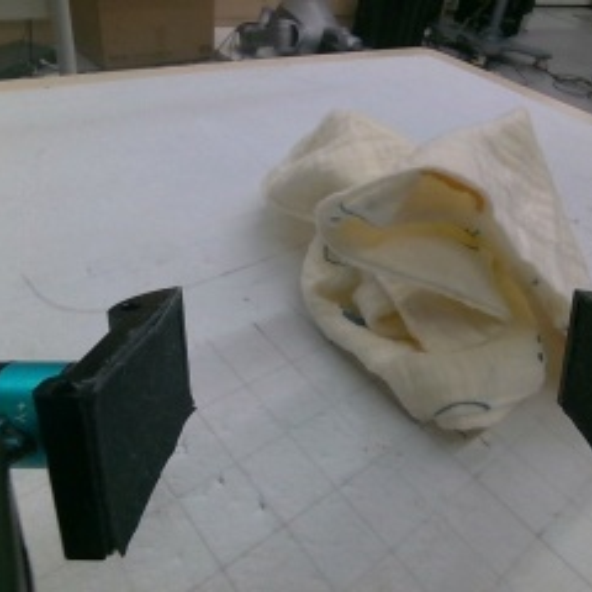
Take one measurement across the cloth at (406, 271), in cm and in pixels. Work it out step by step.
True span ~ 10.1 cm
Endpoints: (310, 309), (561, 212)
Span in pixels = sqrt((561 - 310)**2 + (309 - 212)**2) = 269 px
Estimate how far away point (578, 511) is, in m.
0.168
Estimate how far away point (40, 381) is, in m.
0.075
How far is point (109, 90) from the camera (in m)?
0.370
